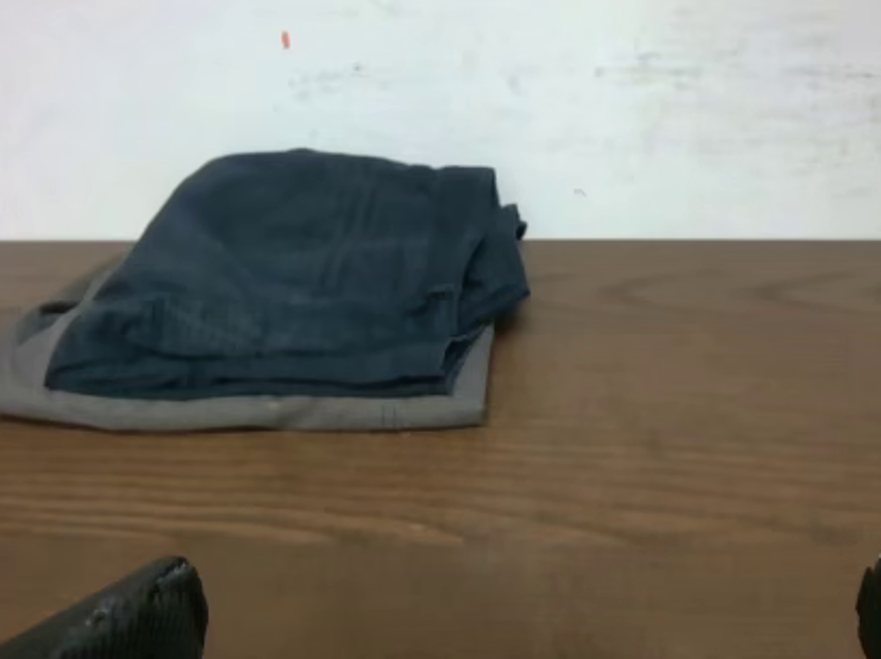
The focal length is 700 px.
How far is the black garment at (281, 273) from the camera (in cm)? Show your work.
Real size ≈ 24.7 cm
Endpoints: (113, 276), (524, 271)
Size in the image = sqrt((524 - 113)^2 + (276 - 271)^2) = 411 px
Depth = focal length * real size / size in the image = 700 * 24.7 / 411 = 42.1 cm
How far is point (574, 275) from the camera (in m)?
0.56
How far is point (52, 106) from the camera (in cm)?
55.4
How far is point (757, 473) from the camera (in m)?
0.36
